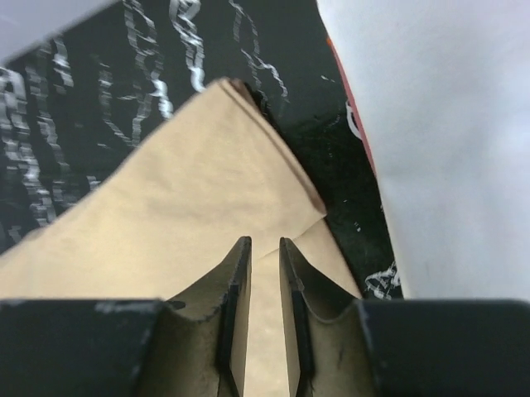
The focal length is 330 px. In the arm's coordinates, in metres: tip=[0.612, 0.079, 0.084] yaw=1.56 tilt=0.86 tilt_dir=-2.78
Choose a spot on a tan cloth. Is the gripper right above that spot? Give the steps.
Tan cloth: at (214, 178)
Where the gripper would land: (302, 225)
Offset right in the image ~ -0.063 m
Offset up in the image ~ 0.029 m
Image right, in the arm's axes = (cos(yaw), sin(yaw)) = (cos(1.56), sin(1.56)) = (0.011, 1.000)
Image up, in the arm's axes = (-sin(yaw), cos(yaw)) = (-1.000, 0.011)
Move = offset right * image right + offset up * image up = -0.063 * (0.011, 1.000) + 0.029 * (-1.000, 0.011) = (-0.030, -0.063) m
New position = tip + move = (0.612, 0.079) + (-0.030, -0.063) = (0.582, 0.016) m
Distance to move = sqrt((-0.030)**2 + (-0.063)**2) = 0.070 m
Lined up (within 0.02 m)? 0.070 >= 0.02, so no
